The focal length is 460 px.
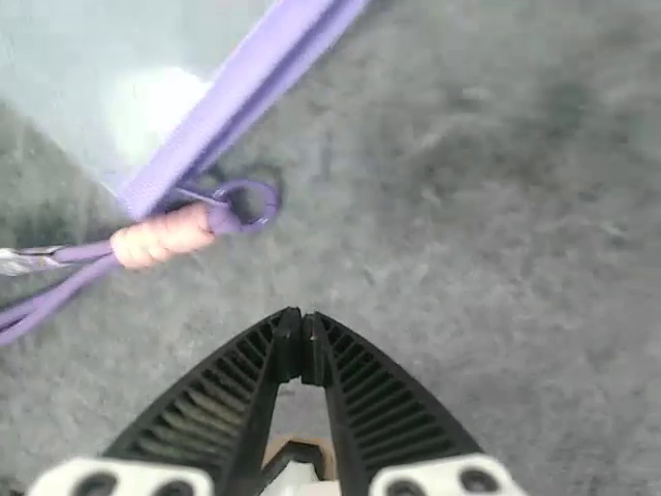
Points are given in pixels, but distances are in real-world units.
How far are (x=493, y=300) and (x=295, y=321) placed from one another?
0.09 m

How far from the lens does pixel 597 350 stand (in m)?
0.18

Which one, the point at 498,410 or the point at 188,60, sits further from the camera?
the point at 498,410

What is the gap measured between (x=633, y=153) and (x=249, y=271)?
5.62 inches

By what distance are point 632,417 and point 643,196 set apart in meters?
0.09

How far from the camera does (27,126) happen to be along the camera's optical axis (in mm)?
166

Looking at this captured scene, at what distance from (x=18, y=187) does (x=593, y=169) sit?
207 mm

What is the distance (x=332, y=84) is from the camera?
0.16m

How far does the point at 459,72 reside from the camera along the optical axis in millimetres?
157

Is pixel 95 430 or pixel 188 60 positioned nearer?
pixel 188 60

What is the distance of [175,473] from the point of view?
7.1 centimetres

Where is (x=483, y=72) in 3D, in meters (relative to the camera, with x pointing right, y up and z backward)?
(0.048, 0.059, -0.157)

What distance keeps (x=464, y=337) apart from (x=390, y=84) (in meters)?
0.10

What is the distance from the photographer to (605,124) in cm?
16.0

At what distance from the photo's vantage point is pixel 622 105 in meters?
0.16

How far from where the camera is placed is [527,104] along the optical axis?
159mm

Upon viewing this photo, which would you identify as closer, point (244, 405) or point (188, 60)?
point (244, 405)

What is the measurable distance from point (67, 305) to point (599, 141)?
0.673 feet

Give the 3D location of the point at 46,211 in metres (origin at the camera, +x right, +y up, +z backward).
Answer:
(-0.108, 0.014, -0.173)

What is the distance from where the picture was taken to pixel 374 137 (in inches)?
6.42

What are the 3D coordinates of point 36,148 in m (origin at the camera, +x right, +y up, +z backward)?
(-0.109, 0.036, -0.168)

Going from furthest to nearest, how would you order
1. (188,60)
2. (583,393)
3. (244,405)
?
(583,393), (188,60), (244,405)

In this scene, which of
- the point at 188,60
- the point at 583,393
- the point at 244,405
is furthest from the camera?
the point at 583,393
